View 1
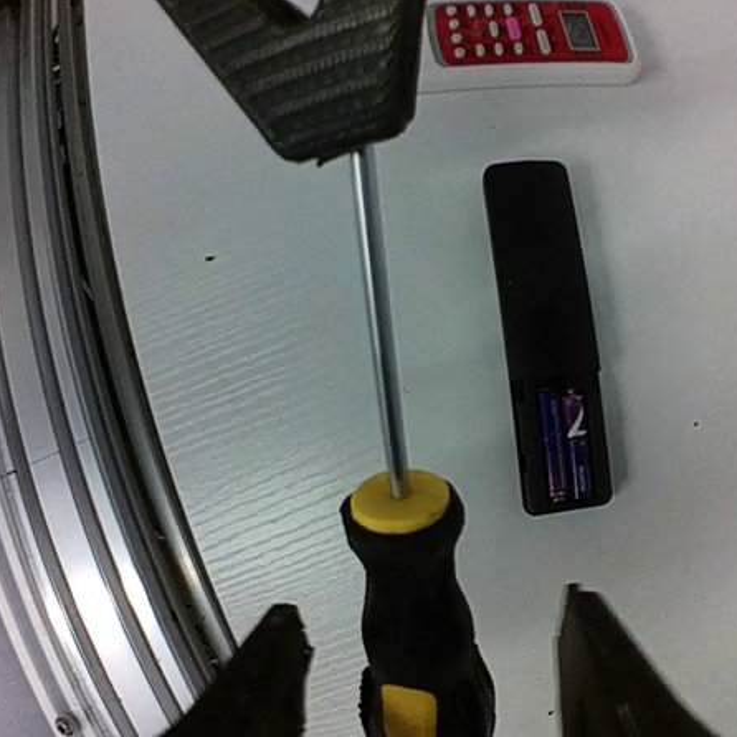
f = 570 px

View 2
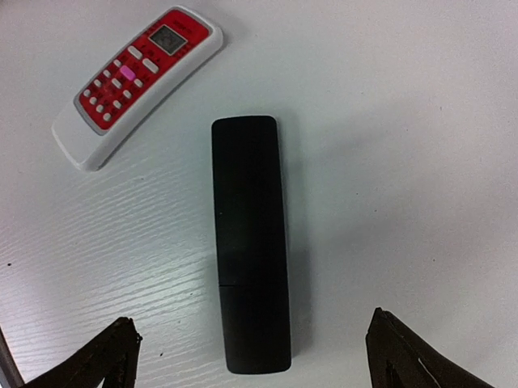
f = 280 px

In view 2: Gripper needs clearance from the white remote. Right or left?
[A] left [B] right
B
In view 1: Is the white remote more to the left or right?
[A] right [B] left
A
